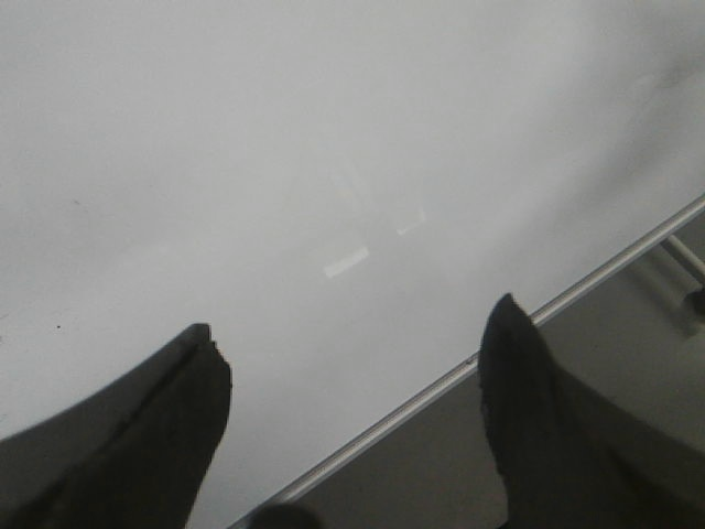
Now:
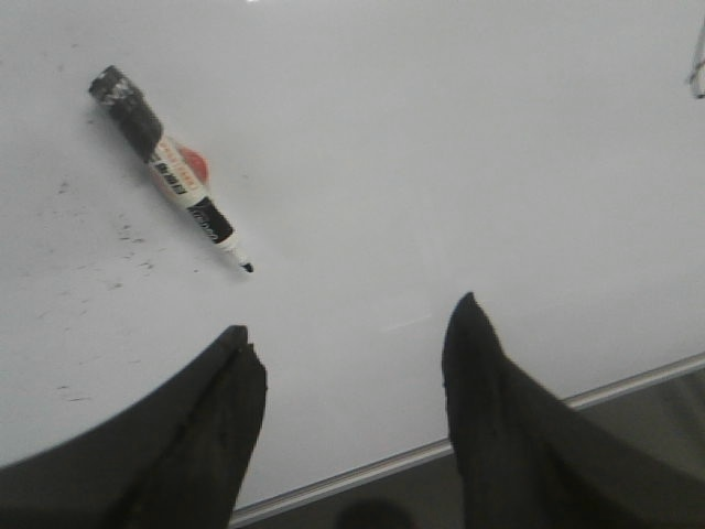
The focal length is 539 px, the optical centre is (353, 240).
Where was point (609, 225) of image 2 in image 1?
[516, 142]
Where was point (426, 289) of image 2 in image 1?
[339, 265]
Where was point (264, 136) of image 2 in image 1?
[83, 149]
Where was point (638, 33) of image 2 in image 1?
out of view
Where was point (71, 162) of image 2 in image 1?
out of view
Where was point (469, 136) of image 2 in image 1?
[339, 84]
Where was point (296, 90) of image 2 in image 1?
[104, 83]
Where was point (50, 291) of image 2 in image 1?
out of view
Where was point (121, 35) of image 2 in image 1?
out of view
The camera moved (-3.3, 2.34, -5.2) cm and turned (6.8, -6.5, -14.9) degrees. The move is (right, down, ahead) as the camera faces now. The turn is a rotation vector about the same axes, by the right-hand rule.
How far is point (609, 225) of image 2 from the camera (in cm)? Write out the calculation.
Match in image 1: (516, 142)
Lens distortion: small
Without the rotation = (516, 142) rotated by (-6.8, 6.5, 14.9) degrees = (595, 258)
Parallax in y = 258 - 225 = 33 px
Pixels from centre = 258 - 240 = 18 px
Depth = (focal length · move down - pixels from centre · move ahead) / parallax = (539 · 2.34 - 18 · (-5.2)) / 33 = (1261.26 - (-93.6)) / 33 = 1354.86 / 33 = 41.1 cm
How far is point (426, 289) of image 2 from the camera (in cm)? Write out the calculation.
Match in image 1: (339, 265)
Lens distortion: small
Without the rotation = (339, 265) rotated by (-6.8, 6.5, 14.9) degrees = (385, 333)
Parallax in y = 333 - 289 = 44 px
Pixels from centre = 333 - 240 = 93 px
Depth = (focal length · move down - pixels from centre · move ahead) / parallax = (539 · 2.34 - 93 · (-5.2)) / 44 = (1261.26 - (-483.6)) / 44 = 1744.86 / 44 = 39.7 cm
